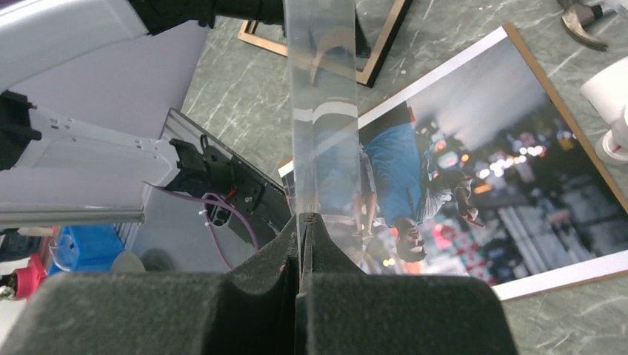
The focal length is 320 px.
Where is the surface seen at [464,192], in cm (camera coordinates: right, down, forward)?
(18.2, 2.1, 40.3)

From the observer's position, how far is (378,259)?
460 millimetres

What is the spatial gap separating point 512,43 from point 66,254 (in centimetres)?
107.8

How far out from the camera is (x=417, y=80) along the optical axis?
45.7cm

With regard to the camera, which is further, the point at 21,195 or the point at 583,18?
the point at 21,195

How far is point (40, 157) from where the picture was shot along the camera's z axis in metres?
0.377

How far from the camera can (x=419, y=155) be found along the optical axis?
0.440 m

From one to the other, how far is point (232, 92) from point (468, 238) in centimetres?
53.9

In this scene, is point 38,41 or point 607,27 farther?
point 607,27

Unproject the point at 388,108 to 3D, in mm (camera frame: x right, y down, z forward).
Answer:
(101, -100, 475)

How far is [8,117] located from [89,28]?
0.502 feet

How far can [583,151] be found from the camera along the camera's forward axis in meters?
0.340

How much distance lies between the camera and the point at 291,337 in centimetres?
6.4

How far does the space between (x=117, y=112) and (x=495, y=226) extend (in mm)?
786

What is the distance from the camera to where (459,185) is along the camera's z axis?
0.408 m

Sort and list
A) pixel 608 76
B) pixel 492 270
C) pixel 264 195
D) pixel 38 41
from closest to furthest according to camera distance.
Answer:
1. pixel 608 76
2. pixel 38 41
3. pixel 492 270
4. pixel 264 195

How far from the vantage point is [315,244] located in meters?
0.098
